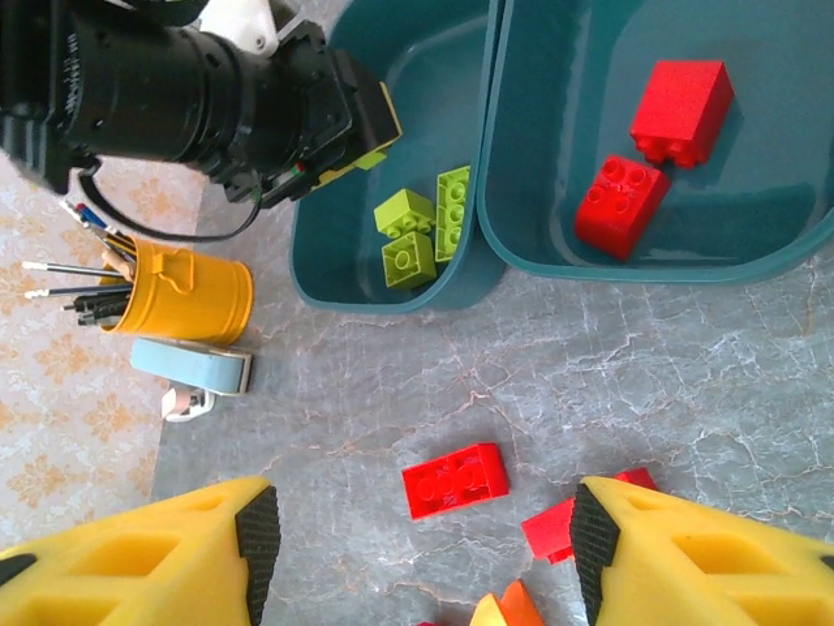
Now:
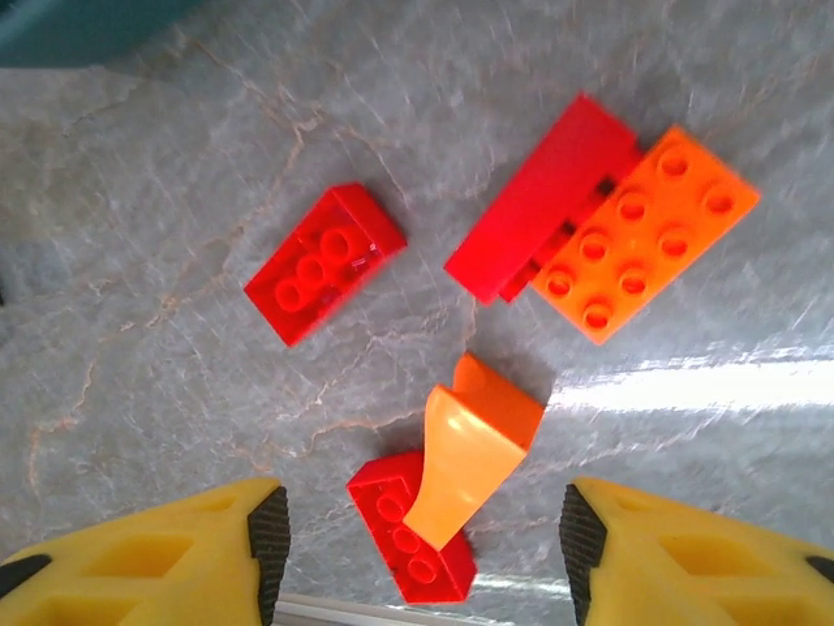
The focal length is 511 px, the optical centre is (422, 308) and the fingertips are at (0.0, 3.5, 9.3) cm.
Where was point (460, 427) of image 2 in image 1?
out of view
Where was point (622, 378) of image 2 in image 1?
out of view
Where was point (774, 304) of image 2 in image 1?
out of view
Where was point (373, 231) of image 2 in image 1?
[491, 479]
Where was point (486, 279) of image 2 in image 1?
[542, 544]
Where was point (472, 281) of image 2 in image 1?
[534, 540]
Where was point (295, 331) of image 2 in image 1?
[418, 511]
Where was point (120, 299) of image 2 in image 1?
[319, 429]
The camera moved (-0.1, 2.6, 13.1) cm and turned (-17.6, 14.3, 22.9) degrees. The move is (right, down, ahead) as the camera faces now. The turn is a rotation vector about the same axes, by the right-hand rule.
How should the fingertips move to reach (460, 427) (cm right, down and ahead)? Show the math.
Same point in image 1: out of view, so can't triangulate
Depth ≈ 17.6 cm
Right of the camera = (x - centre x) × depth / focal length = (460 - 422) × 17.6 / 511 = 1.3 cm
Down from the camera = (y - centre y) × depth / focal length = (427 - 308) × 17.6 / 511 = 4.1 cm
From the fingertips = (right, down, depth) - fingertips = (1.3, 4.1, 17.6) - (0.0, 3.5, 9.3) = (1.3, 0.6, 8.3) cm
Between the fingers? no
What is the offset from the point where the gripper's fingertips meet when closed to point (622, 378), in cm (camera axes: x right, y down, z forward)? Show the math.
Same point in image 1: out of view, so can't triangulate
Depth ≈ 18.0 cm
Right of the camera = (x - centre x) × depth / focal length = (622 - 422) × 18.0 / 511 = 7.0 cm
Down from the camera = (y - centre y) × depth / focal length = (378 - 308) × 18.0 / 511 = 2.5 cm
From the fingertips = (right, down, depth) - fingertips = (7.0, 2.5, 18.0) - (0.0, 3.5, 9.3) = (7.0, -1.0, 8.7) cm
Between the fingers? no
